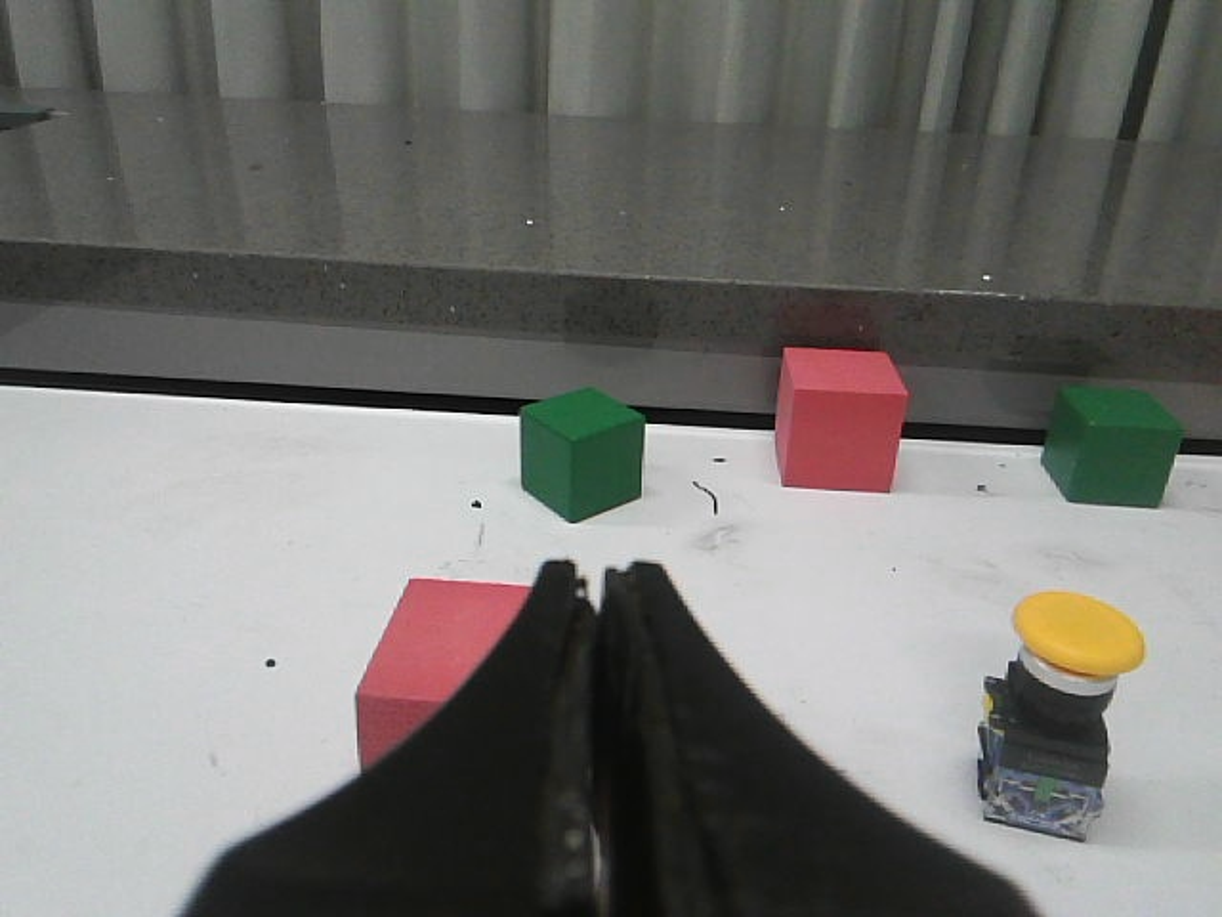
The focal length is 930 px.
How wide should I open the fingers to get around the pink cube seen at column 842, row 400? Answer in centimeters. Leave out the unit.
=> 6.5
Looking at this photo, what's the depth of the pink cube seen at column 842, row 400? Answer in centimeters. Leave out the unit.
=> 49.3
